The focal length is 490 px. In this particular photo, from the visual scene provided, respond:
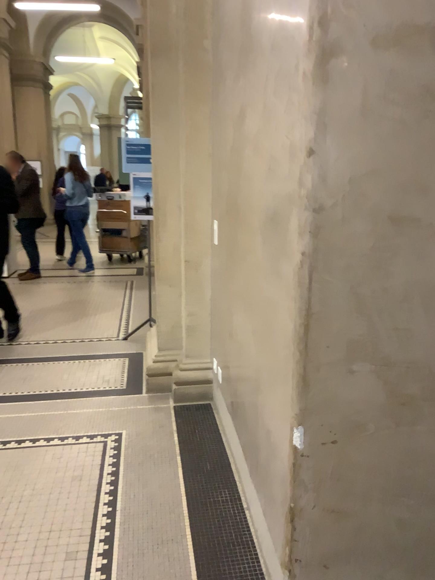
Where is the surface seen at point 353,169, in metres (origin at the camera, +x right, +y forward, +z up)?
(0.36, 1.28, 0.31)

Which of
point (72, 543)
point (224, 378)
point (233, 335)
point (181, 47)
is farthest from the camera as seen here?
point (181, 47)

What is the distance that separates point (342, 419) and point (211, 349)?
5.79 feet

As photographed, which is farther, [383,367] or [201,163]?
[201,163]

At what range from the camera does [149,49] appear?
119 inches

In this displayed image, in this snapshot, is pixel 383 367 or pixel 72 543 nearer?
pixel 383 367

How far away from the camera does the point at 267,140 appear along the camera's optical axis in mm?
1679

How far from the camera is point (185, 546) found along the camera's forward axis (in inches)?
78.9

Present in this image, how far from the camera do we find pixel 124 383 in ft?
11.7

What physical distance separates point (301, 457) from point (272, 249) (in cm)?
68

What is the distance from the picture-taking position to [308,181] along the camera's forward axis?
1.30 m

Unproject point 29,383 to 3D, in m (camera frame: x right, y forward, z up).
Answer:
(-1.39, 3.58, -0.70)

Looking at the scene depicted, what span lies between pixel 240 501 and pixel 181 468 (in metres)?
0.39

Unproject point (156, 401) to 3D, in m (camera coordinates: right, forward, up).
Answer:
(-0.42, 3.30, -0.77)

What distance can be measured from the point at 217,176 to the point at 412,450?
1.75m

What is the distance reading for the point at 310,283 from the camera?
136 centimetres

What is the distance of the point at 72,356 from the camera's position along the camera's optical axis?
4094 mm

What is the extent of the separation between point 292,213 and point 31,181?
3623 mm

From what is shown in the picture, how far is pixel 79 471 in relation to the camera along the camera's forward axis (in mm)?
2502

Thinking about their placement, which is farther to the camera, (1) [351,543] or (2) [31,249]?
(2) [31,249]

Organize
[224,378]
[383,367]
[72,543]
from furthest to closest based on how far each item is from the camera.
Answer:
[224,378] > [72,543] > [383,367]

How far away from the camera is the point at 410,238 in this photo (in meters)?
1.31

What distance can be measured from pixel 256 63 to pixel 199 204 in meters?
1.38
